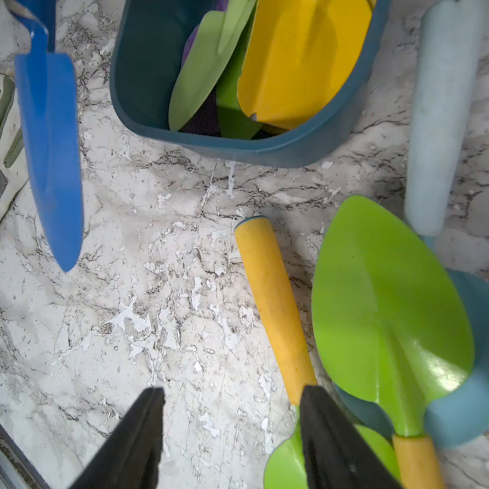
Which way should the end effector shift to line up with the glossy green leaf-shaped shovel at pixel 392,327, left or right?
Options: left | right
right
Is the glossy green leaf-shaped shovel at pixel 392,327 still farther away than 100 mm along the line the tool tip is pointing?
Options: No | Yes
No
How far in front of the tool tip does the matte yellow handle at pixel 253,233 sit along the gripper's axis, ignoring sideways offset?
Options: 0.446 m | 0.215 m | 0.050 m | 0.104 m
0.104 m
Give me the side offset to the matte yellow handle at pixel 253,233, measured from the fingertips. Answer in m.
0.017 m right
